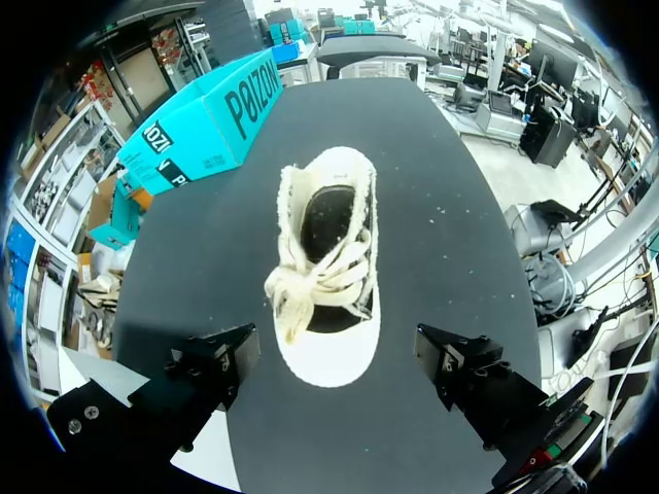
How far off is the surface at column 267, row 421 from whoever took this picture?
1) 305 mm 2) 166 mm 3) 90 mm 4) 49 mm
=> 2)
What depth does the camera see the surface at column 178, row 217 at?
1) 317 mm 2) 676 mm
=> 1)
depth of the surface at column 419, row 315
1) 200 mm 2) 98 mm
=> 1)
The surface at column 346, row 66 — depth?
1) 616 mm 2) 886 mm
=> 2)
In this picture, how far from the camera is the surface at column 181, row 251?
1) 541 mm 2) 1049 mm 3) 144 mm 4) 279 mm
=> 4)
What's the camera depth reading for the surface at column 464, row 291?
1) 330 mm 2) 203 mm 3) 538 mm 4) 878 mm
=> 2)
